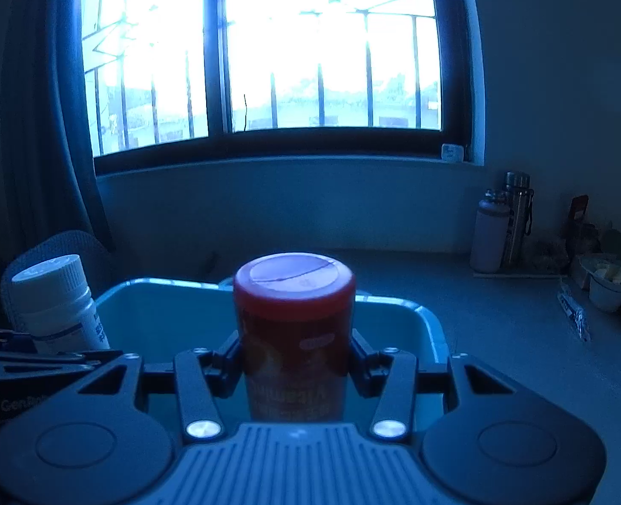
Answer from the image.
### Let me know the depth of pixel (27, 253). Give it in centimeters. Digits only.
54.3

### Let me know the depth of pixel (400, 461). Give it in centimeters. Digits only.
4.4

### Let me know the depth of pixel (359, 229). Give it in centimeters. Digits only.
82.5

### Let me know the depth of pixel (466, 198). Give it in centimeters. Digits only.
74.4

### Let me know the depth of pixel (256, 201). Give it in centimeters. Digits only.
84.2

### Let me know the depth of pixel (128, 264). Give it in centimeters. Digits only.
98.1

### dist pixel (256, 201) to pixel (400, 461) (centimeters)? Digits only.
83.3

